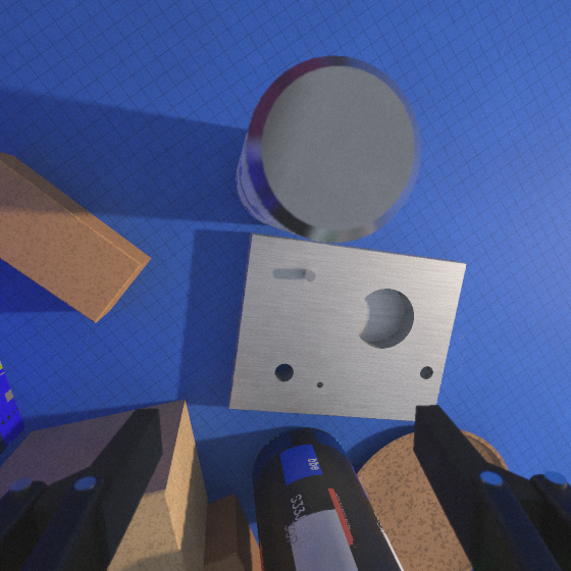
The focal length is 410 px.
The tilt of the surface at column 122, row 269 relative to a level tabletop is 0 deg.
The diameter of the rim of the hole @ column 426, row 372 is 0.01 meters.
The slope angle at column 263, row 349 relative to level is 0 deg.
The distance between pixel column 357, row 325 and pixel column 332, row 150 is 0.17 meters.
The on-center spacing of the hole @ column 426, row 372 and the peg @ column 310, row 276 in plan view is 0.10 meters.
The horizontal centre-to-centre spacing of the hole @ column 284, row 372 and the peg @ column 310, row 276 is 0.06 meters.
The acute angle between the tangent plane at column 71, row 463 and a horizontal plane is 90 deg.
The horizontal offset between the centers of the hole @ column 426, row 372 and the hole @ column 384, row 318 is 0.05 meters.
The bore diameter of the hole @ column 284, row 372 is 0.01 meters.
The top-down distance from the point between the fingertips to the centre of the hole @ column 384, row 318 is 0.08 meters.
